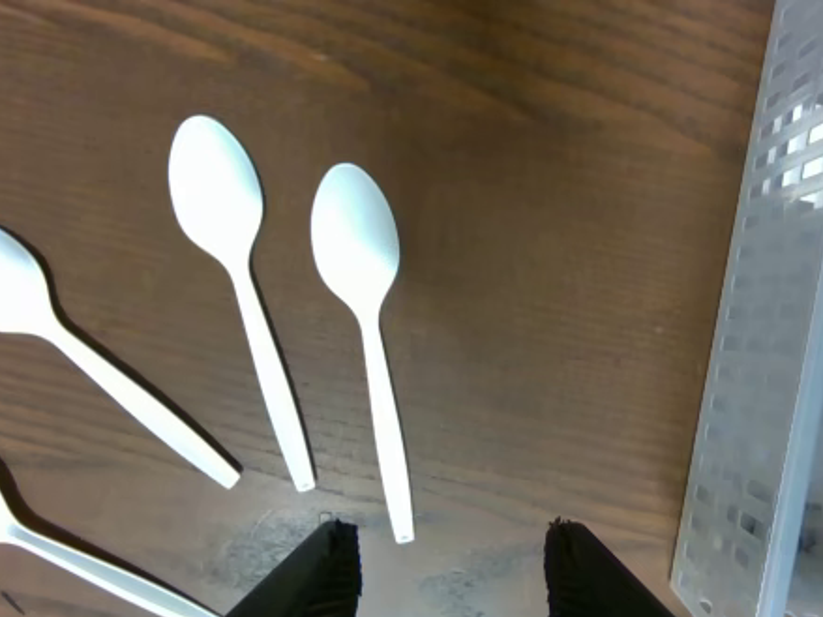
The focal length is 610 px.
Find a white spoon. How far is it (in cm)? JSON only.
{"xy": [355, 237], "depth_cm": 27.0}
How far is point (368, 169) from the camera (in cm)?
27.2
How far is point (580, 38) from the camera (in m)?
0.278
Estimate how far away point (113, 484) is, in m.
0.265
